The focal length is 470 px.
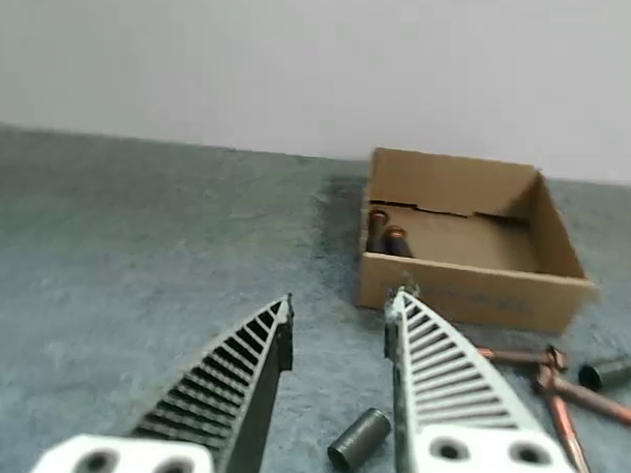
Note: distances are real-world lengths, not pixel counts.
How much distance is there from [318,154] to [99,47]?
23.7 cm

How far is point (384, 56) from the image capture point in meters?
0.442

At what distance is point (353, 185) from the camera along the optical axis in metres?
0.470

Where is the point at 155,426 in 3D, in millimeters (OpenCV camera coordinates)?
(-29, 34, 84)

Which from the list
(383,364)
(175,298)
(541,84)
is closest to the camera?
(383,364)

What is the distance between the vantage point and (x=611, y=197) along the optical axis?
1.616ft

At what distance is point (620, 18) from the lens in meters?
0.407

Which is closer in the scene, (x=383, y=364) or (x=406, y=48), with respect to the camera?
(x=383, y=364)

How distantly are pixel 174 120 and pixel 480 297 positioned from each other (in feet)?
1.159

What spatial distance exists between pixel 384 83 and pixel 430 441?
428 millimetres

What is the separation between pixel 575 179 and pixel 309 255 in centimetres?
32.9

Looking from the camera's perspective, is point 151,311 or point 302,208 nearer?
point 151,311

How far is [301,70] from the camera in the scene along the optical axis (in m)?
0.455

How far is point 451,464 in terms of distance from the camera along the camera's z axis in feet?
0.228

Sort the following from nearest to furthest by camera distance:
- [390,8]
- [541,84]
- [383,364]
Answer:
[383,364] → [390,8] → [541,84]

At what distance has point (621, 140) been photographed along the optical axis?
0.483m

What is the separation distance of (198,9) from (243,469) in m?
0.431

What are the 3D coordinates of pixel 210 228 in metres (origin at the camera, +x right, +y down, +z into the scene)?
(-0.090, -0.007, 0.398)

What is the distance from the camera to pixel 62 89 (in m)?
0.478

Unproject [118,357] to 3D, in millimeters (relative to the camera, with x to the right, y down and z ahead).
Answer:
(-123, 76, 293)

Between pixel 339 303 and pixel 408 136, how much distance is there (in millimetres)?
229

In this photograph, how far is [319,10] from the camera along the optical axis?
42.1cm
